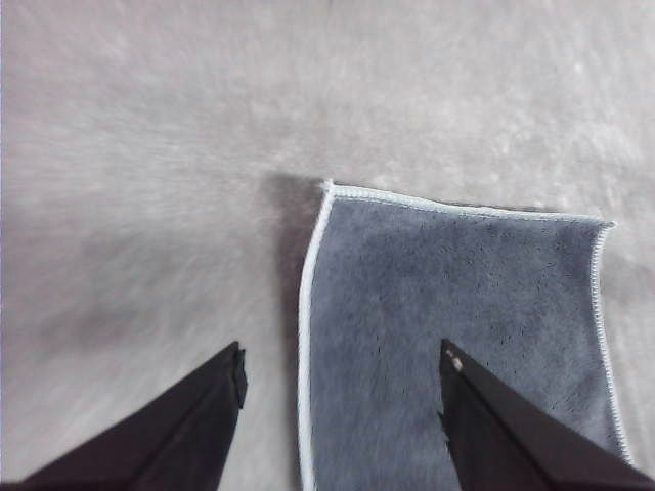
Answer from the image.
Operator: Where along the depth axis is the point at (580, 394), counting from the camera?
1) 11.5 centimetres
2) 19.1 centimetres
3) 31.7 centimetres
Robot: 3)
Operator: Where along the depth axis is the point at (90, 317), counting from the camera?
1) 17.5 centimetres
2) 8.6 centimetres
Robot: 1)
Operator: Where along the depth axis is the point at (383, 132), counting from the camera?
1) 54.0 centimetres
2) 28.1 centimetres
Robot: 2)
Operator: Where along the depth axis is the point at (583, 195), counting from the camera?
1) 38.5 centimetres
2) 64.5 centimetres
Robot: 1)
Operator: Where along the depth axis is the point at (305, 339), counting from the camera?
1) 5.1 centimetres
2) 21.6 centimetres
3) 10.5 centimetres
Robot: 2)
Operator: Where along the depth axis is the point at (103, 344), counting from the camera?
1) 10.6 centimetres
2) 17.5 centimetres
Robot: 2)
